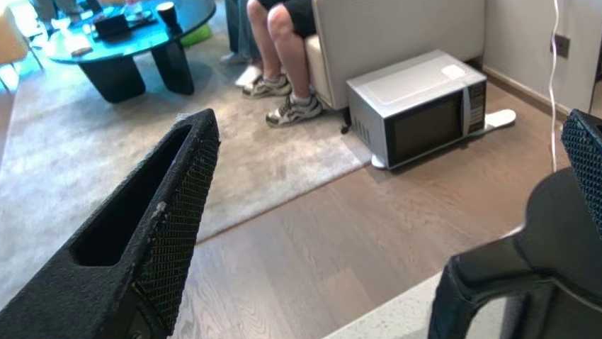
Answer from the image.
what is distance of pixel 54,232 to the camera
(in m) Tell me briefly. 1.94 meters or so.
Measure how far pixel 147,220 and pixel 454,19 are from each other. (in m) Tell me briefly. Somewhere around 2.14 meters.
Could you figure out which of pixel 392,337 and pixel 467,12 is farther away? Tell me briefly. Pixel 467,12.
Nearer to camera: pixel 147,220, or pixel 490,265? Tell me briefly. The closer one is pixel 147,220.
